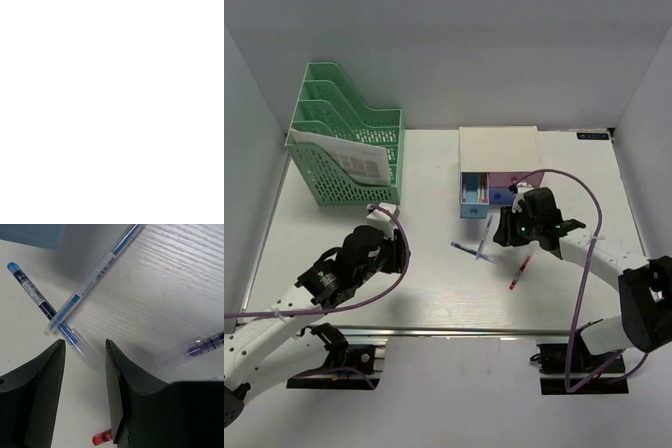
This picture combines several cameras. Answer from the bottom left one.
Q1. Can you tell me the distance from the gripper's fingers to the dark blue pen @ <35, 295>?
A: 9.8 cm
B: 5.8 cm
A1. A

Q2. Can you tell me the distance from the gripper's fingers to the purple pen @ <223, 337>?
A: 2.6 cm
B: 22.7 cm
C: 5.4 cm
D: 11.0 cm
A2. D

